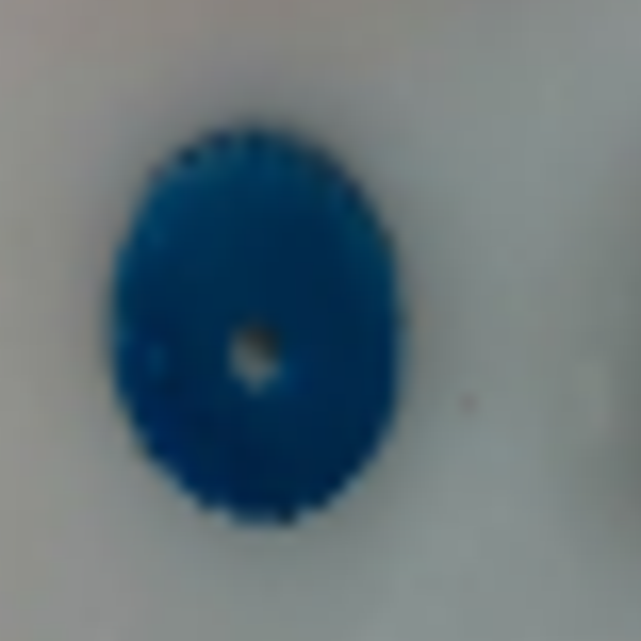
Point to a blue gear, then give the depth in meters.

(254, 320), 0.30 m

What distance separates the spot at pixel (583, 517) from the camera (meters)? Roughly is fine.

0.33

